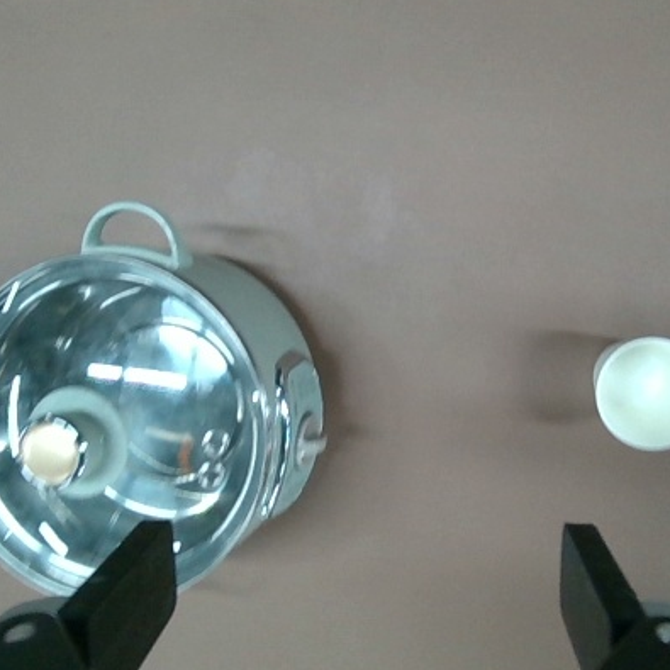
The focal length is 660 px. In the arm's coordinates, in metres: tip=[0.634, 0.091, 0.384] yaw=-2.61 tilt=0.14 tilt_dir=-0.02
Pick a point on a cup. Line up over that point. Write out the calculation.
Cup: pixel (653, 389)
Spot straight below the gripper: (452, 376)
Gap right in the image ≈ 0.147 m
Gap up in the image ≈ -0.003 m
Image right, in the arm's axes = (cos(yaw), sin(yaw)) = (cos(-2.61), sin(-2.61)) = (-0.862, -0.507)
Image up, in the arm's axes = (-sin(yaw), cos(yaw)) = (0.507, -0.862)
Move = gap right × image right + gap up × image up = 0.147 × (-0.862, -0.507) + (-0.003) × (0.507, -0.862) = (-0.128, -0.072) m
Goal = tip + move = (0.634, 0.091) + (-0.128, -0.072) = (0.506, 0.019) m
Distance to move = √((-0.128)² + (-0.072)²) = 0.147 m
Lined up already (within 0.02 m)? 0.147 ≥ 0.02, so no
